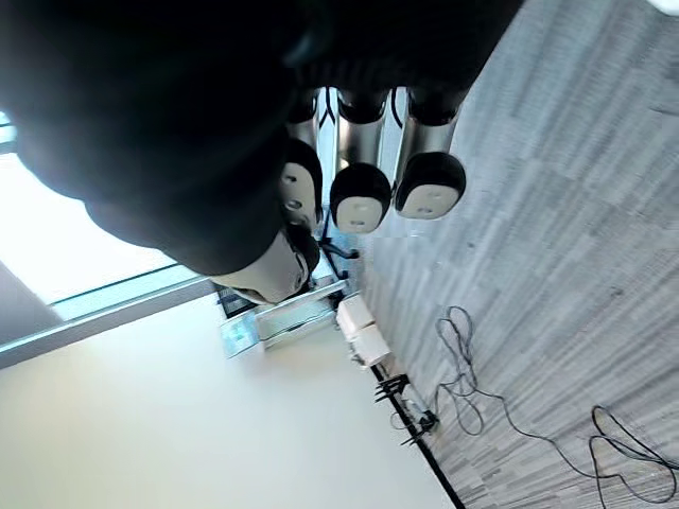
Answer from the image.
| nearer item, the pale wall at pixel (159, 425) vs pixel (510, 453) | pixel (510, 453) |
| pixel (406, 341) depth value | 7ft |
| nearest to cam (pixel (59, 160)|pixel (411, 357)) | pixel (59, 160) |
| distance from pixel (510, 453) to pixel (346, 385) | 4ft |
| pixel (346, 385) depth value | 9ft |
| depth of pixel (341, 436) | 8ft |
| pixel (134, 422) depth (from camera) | 8ft |
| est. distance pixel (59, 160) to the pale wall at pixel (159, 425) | 9ft |
